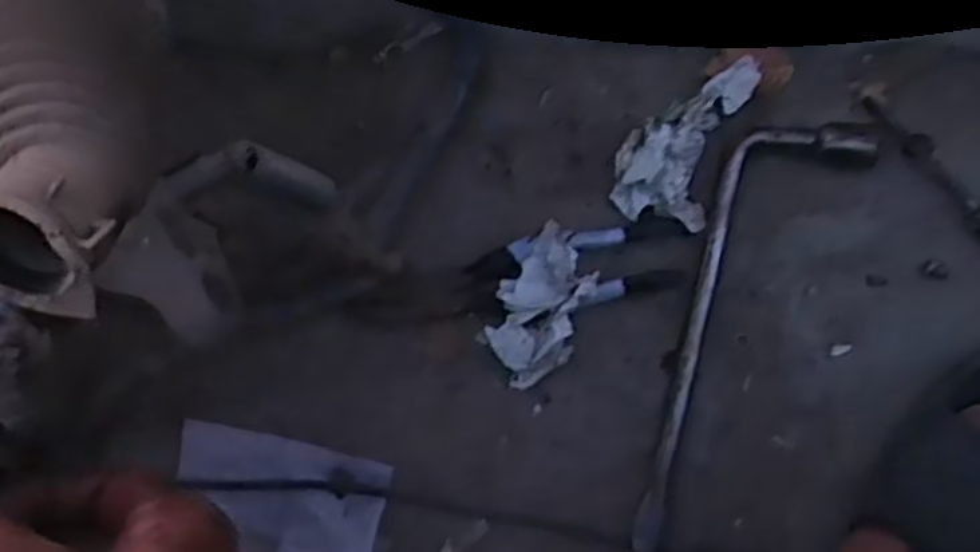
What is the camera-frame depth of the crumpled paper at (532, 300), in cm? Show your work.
Opposite edges: (567, 231), (511, 387)
Physical span across the view ≈ 9.6 cm
Span in pixels = √((567 − 511)² + (387 − 231)²) = 166 px
Focal length ≈ 950 px
Distance = focal length × physical span ÷ span in pixels = 950 × 9.6 ÷ 166 = 54.9 cm
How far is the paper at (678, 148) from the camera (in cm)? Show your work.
Opposite edges: (750, 56), (686, 227)
Physical span across the view ≈ 10.4 cm
Span in pixels = √((750 − 686)² + (227 − 56)²) = 183 px
Distance = focal length × physical span ÷ span in pixels = 950 × 10.4 ÷ 183 = 54.0 cm
